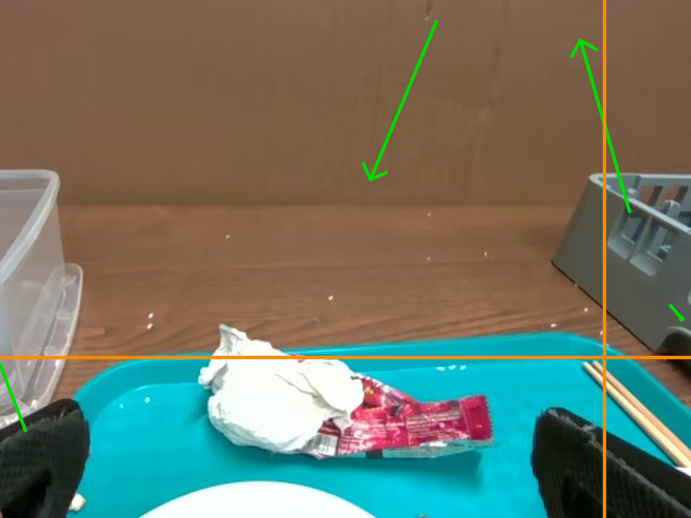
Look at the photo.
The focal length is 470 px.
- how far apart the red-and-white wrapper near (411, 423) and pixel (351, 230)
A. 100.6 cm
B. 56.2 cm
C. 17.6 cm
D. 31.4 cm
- D
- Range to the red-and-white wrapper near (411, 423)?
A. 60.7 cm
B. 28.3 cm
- B
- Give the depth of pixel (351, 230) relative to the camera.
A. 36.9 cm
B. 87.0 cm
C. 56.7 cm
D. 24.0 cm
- C
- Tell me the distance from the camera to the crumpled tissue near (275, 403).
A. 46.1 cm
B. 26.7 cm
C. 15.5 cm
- B
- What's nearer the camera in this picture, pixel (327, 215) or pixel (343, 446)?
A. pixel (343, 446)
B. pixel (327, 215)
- A
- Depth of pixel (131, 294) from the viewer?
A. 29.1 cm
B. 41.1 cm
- B
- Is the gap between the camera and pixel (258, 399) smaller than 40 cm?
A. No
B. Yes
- B
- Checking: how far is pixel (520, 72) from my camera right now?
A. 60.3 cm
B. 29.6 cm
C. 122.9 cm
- A
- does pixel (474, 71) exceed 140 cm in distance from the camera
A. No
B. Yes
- A
